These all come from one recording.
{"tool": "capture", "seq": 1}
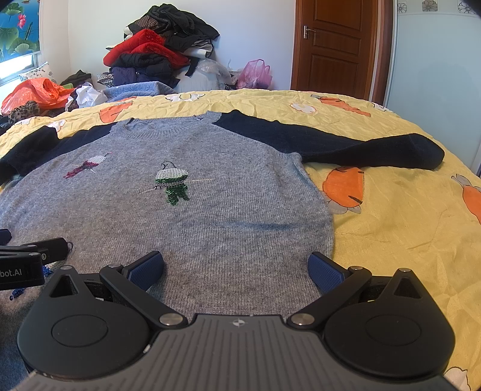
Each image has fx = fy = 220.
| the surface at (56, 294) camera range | 5.8 cm |
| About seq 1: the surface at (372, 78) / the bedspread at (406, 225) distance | 252.8 cm |
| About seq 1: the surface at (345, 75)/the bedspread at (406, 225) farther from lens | the surface at (345, 75) |
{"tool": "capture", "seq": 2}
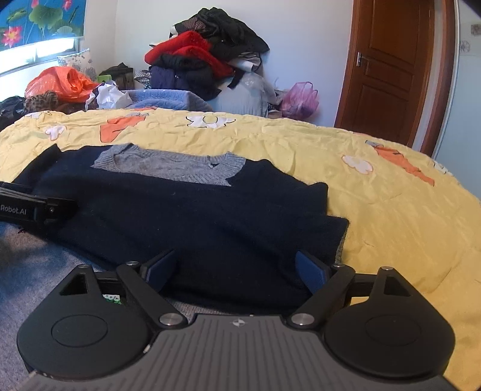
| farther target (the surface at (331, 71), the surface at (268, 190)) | the surface at (331, 71) |
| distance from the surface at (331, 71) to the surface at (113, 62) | 254.4 cm |
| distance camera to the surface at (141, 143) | 32.9 cm |
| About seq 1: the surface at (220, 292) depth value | 12.4 cm |
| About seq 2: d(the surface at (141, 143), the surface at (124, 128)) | 8.5 cm |
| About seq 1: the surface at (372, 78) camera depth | 184.7 cm |
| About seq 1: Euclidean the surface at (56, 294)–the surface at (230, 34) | 238.5 cm |
